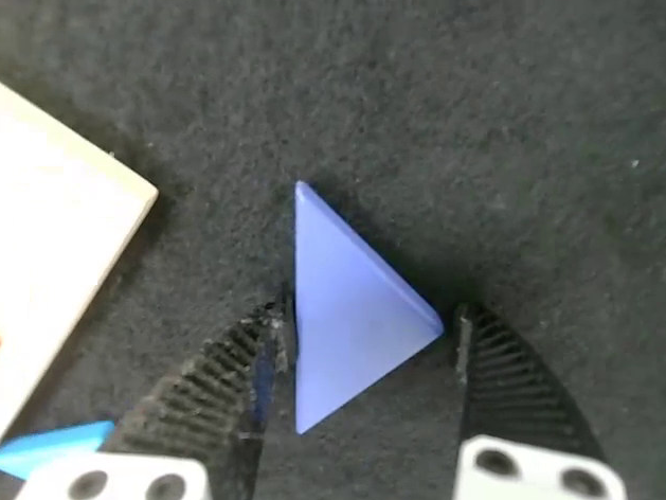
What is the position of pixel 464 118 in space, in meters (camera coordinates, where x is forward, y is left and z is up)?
(0.096, -0.026, 0.026)

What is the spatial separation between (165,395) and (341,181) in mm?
54

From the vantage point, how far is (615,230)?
10.7 cm

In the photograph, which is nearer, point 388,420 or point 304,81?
point 304,81

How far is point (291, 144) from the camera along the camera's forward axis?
0.098 metres

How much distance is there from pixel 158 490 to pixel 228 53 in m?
0.076

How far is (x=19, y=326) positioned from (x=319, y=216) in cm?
7.6

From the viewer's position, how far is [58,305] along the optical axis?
0.110 meters

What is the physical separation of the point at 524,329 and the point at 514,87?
0.191 ft

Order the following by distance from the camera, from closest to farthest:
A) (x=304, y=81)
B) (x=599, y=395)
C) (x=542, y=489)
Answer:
(x=542, y=489), (x=304, y=81), (x=599, y=395)

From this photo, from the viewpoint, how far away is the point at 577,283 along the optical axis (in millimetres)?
113

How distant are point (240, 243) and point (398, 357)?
0.148 ft

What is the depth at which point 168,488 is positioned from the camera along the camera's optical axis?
0.246 feet

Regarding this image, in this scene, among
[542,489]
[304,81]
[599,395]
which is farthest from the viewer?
[599,395]

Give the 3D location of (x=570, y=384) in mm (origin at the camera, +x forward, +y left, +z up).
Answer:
(126, -62, -35)

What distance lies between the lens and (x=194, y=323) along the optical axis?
4.58 inches

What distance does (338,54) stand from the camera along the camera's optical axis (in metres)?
0.090

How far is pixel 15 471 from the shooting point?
0.132 metres

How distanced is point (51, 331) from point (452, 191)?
0.320 ft

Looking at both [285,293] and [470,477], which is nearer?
[470,477]

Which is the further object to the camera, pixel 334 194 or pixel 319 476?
pixel 319 476

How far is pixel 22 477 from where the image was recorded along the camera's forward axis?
13.3cm

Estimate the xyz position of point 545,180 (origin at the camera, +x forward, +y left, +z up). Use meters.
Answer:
(0.102, -0.045, 0.015)
